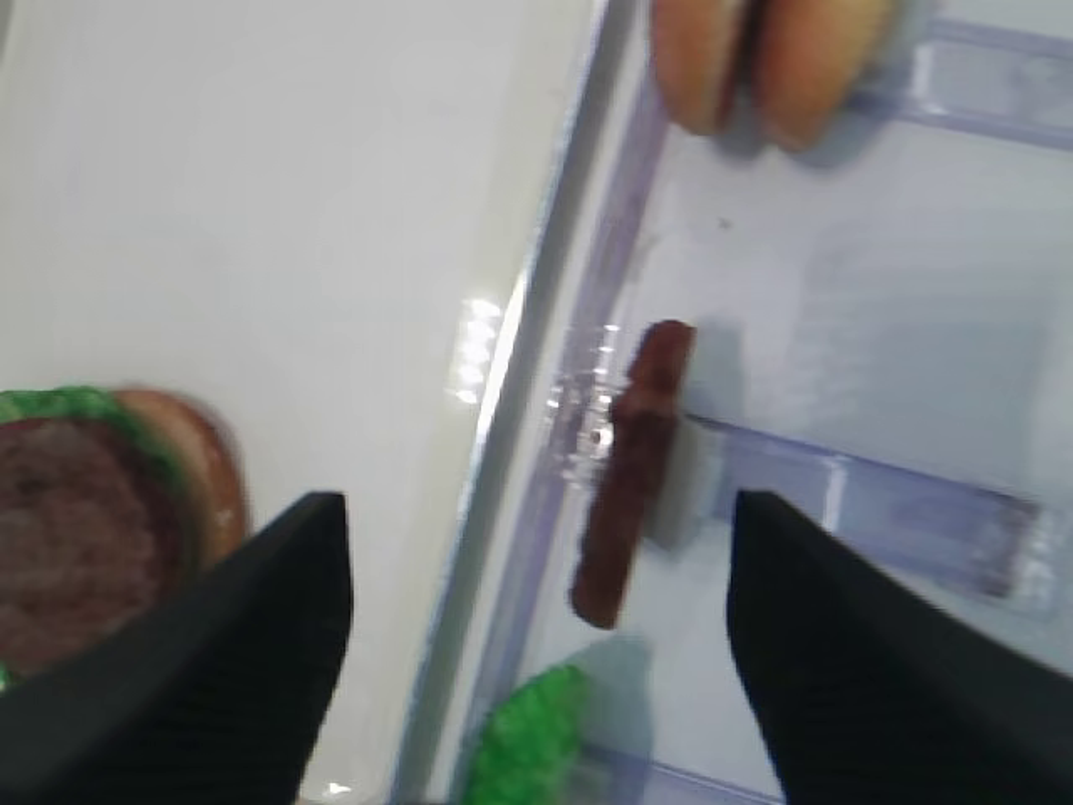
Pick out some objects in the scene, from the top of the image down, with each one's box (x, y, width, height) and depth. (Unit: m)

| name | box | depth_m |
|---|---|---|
| hot dog bun | [753, 0, 144, 151] | 0.201 |
| hot dog bun | [651, 0, 98, 134] | 0.203 |
| clear plastic tray | [466, 10, 607, 795] | 0.278 |
| brown sausage | [570, 320, 126, 309] | 0.202 |
| green lettuce | [0, 386, 181, 102] | 0.309 |
| green lettuce | [461, 666, 127, 139] | 0.289 |

